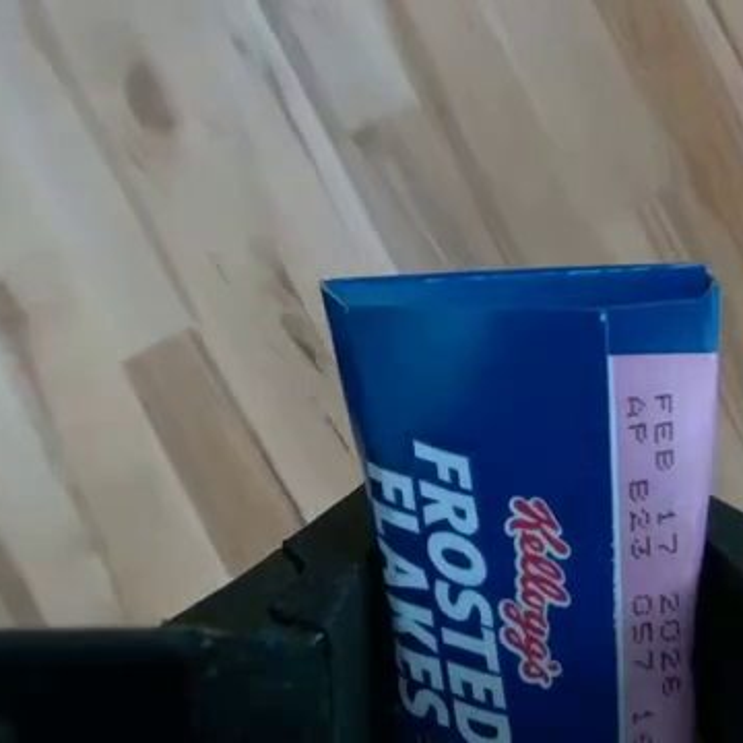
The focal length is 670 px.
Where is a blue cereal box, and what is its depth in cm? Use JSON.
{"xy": [533, 374], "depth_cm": 6.7}
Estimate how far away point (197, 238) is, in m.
0.30
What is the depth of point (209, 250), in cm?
30.4
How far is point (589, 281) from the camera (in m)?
0.07
